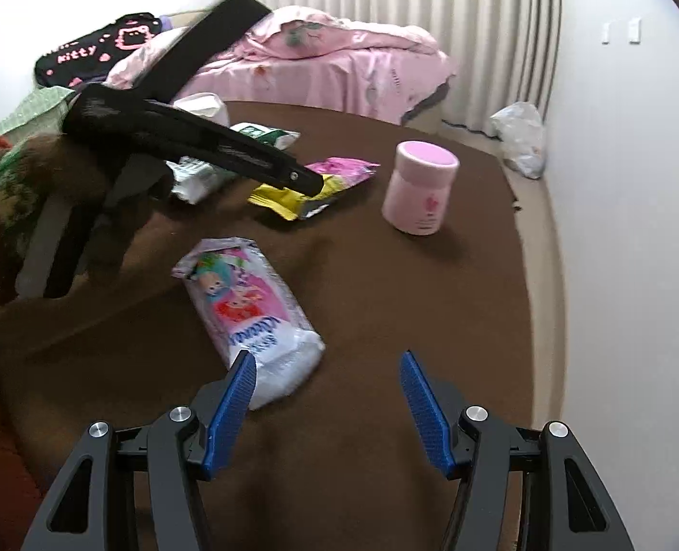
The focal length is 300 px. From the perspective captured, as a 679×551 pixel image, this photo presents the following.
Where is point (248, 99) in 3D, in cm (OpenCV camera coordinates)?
(-21.1, -42.0, 59.3)

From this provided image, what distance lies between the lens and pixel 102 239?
0.132 m

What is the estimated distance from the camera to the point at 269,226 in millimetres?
236

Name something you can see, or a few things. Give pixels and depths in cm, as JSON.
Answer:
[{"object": "pink cartoon-printed tissue pack", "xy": [246, 310], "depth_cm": 15.1}]

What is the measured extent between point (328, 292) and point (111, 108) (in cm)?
16.6

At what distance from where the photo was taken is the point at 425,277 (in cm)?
21.3

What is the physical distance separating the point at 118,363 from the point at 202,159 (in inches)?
5.16

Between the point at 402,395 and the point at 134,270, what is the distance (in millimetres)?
209

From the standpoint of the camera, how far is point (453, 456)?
0.062 m

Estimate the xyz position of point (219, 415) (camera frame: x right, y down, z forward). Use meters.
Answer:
(-0.034, 0.039, 0.072)

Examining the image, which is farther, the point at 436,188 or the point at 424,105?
the point at 424,105

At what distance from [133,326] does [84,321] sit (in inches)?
1.92

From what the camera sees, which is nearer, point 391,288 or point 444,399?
point 444,399

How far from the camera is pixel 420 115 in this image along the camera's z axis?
1.149m

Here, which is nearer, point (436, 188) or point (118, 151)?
point (118, 151)

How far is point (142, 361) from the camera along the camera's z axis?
0.144 m

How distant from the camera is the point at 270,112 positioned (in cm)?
44.2

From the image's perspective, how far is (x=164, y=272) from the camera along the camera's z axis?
0.192 m
